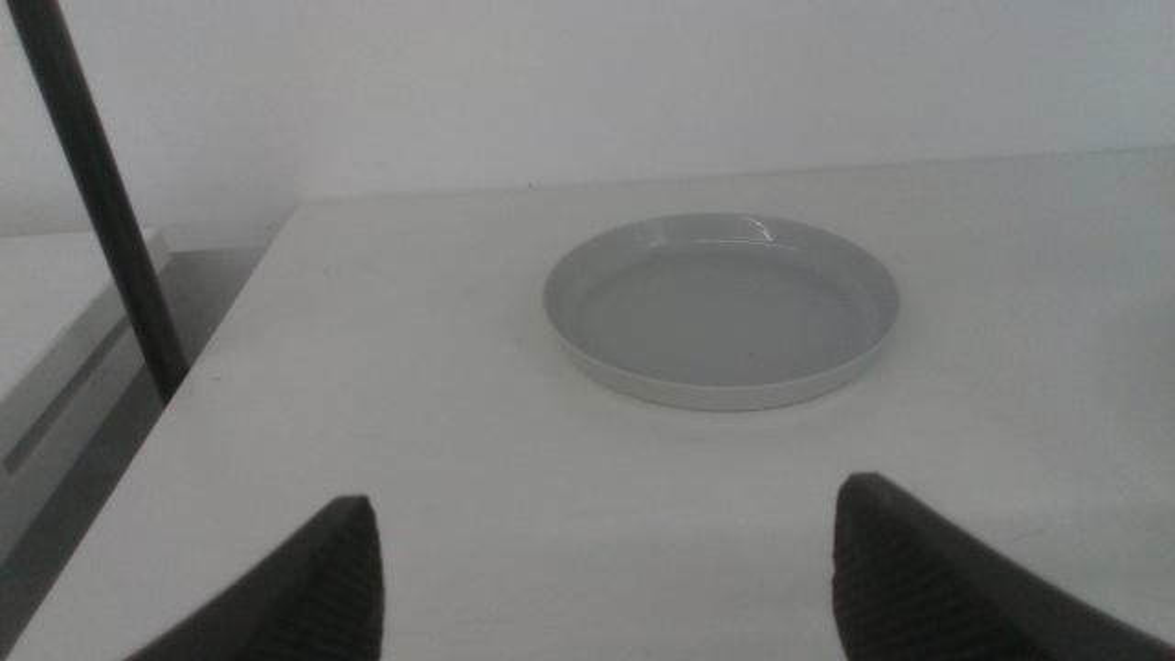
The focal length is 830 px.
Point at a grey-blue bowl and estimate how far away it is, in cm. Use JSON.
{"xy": [722, 305], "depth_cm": 46.7}
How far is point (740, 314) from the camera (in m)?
0.46
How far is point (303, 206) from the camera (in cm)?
63.6
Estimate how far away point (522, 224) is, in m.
0.58
